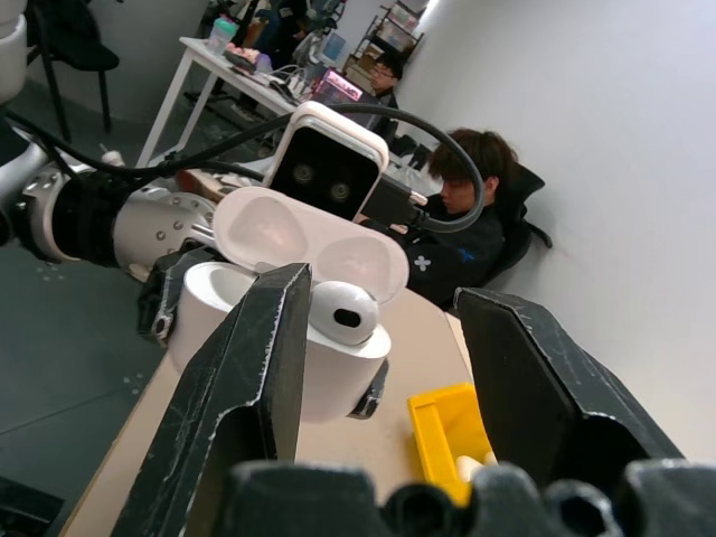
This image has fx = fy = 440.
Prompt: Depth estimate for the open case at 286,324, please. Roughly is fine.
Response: 7 centimetres

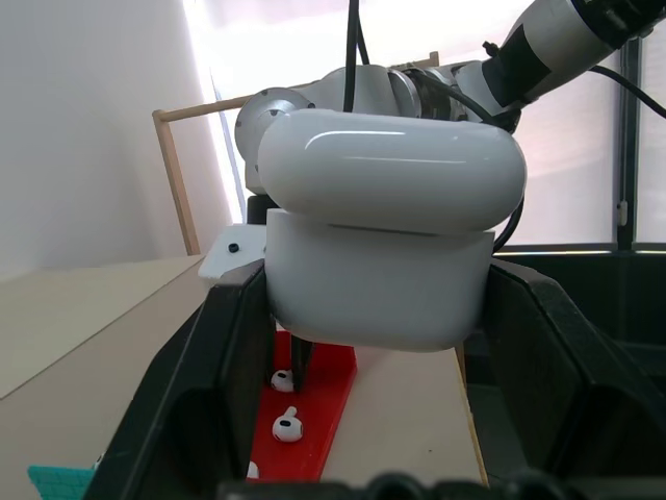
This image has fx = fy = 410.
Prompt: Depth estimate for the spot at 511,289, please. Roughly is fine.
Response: 8 centimetres

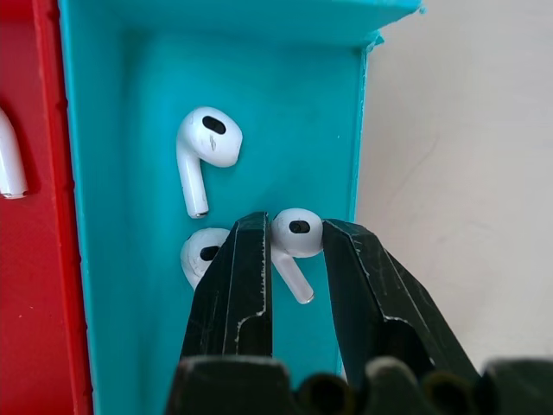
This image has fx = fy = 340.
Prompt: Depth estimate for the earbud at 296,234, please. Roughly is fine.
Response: 10 centimetres

